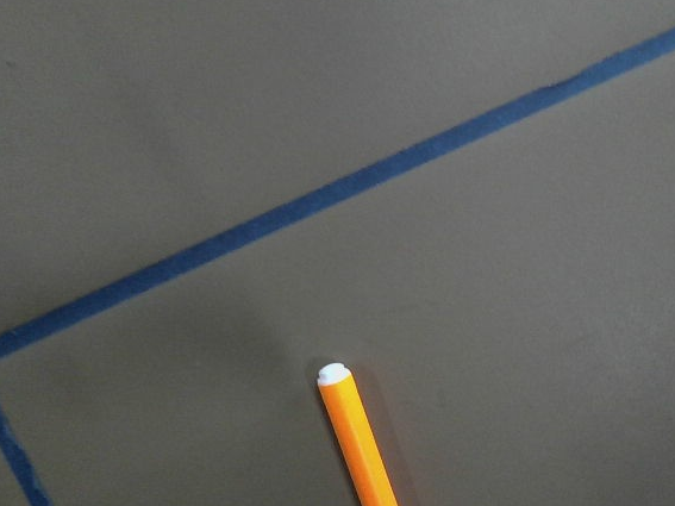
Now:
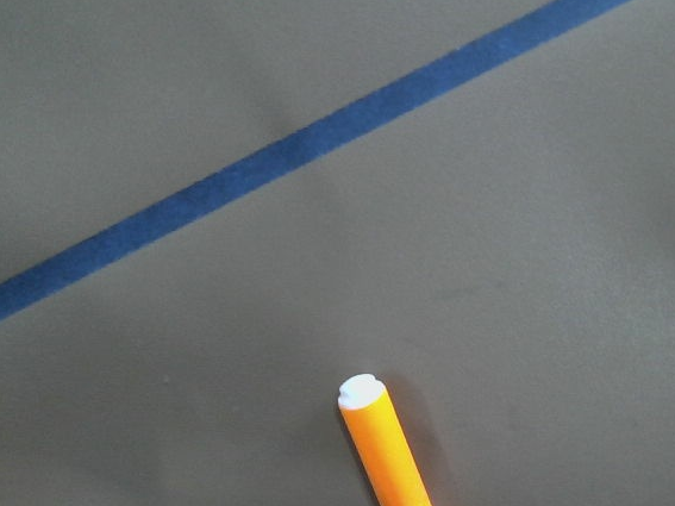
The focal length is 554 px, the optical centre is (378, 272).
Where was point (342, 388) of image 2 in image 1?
[320, 372]
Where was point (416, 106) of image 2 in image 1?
[378, 184]
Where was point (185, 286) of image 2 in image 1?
[217, 299]
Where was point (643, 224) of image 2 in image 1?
[531, 266]
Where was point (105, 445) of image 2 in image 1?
[153, 410]
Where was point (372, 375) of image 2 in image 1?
[341, 364]
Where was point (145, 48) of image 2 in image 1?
[201, 141]
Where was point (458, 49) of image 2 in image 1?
[407, 148]
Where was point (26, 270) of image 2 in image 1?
[109, 285]
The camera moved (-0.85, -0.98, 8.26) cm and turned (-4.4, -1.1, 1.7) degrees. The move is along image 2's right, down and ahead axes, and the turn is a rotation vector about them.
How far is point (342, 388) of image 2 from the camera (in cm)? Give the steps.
Match in image 1: (320, 372)
Lens distortion: small
Without the rotation = (320, 372) rotated by (4.4, 1.1, -1.7) degrees = (334, 330)
Parallax in y = 330 − 388 = -58 px
Pixels from centre = 330 − 272 = 58 px
Depth = (focal length × move down − pixels from centre × move ahead) ÷ parallax = (554 × (-0.98) − 58 × 8.26) ÷ (-58) = (-542.92 − 479.08) ÷ (-58) = -1022 ÷ (-58) = 17.6 cm
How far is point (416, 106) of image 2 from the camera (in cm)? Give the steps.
Match in image 1: (378, 184)
Lens distortion: small
Without the rotation = (378, 184) rotated by (4.4, 1.1, -1.7) degrees = (385, 140)
Parallax in y = 140 − 106 = 34 px
Pixels from centre = 140 − 272 = -132 px
Depth = (focal length × move down − pixels from centre × move ahead) ÷ parallax = (554 × (-0.98) − (-132) × 8.26) ÷ 34 = (-542.92 − (-1090.32)) ÷ 34 = 547.4 ÷ 34 = 16.1 cm
